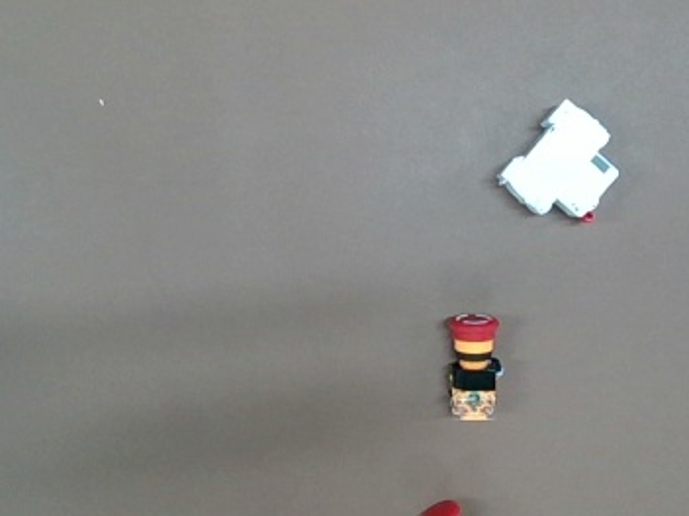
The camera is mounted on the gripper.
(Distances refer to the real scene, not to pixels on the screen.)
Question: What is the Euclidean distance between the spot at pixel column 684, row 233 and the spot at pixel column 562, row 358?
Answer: 13.7 cm

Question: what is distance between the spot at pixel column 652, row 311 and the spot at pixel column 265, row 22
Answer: 37.3 cm

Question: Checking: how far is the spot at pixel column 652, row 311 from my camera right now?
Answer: 57.4 cm

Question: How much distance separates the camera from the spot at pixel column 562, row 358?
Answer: 58.3 cm

